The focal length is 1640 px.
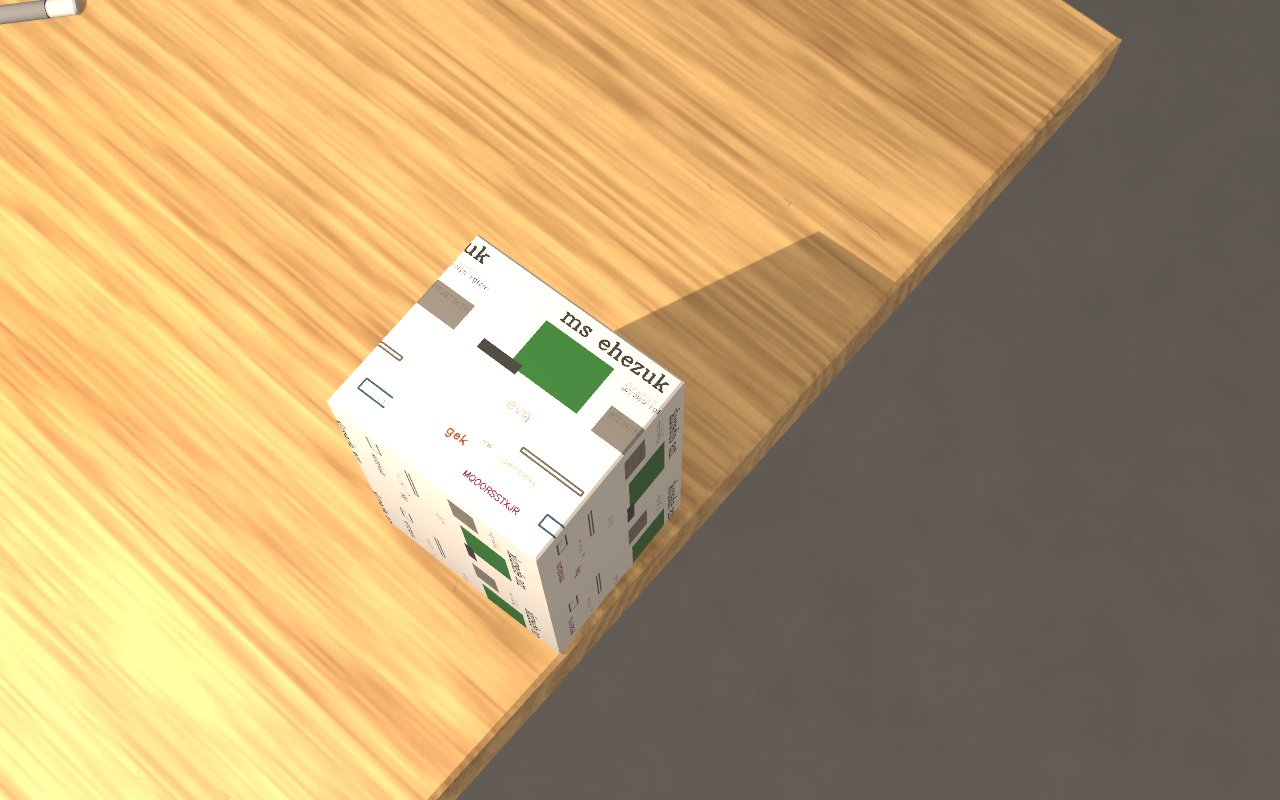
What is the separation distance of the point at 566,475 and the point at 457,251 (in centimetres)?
17.9

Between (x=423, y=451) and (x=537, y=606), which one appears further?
(x=537, y=606)

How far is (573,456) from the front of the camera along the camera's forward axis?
0.457m

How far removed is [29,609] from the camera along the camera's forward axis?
0.562m

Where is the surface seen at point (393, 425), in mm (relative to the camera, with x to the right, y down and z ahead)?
(-69, 7, 461)

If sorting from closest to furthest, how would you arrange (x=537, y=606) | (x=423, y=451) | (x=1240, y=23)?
(x=423, y=451) < (x=537, y=606) < (x=1240, y=23)

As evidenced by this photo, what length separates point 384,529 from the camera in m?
0.571

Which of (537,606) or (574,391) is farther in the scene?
(537,606)

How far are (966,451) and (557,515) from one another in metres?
0.956

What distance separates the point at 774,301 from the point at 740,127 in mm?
74

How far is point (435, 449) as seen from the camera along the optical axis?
0.458 metres

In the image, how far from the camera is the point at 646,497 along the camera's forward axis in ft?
1.698

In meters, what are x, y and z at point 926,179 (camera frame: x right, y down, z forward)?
(0.108, -0.083, 0.619)

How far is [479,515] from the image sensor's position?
452 mm

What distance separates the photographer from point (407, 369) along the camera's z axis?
1.534 feet

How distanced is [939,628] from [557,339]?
89.9cm

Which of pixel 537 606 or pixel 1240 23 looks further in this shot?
pixel 1240 23

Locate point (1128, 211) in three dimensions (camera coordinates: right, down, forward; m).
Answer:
(0.429, -0.166, 1.440)

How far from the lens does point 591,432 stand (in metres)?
0.460

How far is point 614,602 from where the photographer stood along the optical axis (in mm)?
563

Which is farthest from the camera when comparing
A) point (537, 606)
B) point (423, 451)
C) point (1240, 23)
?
point (1240, 23)

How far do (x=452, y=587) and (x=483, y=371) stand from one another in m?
0.122

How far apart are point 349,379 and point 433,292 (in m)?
0.035
